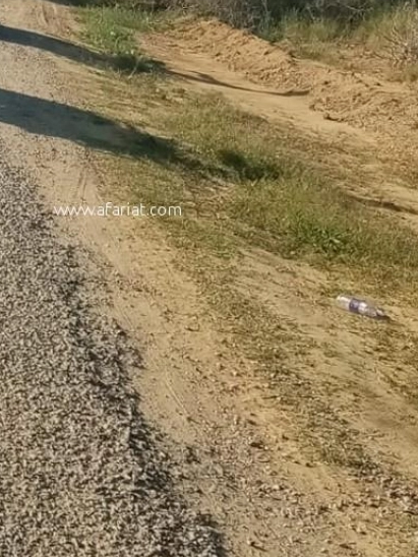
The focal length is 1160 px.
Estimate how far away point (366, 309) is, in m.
6.527
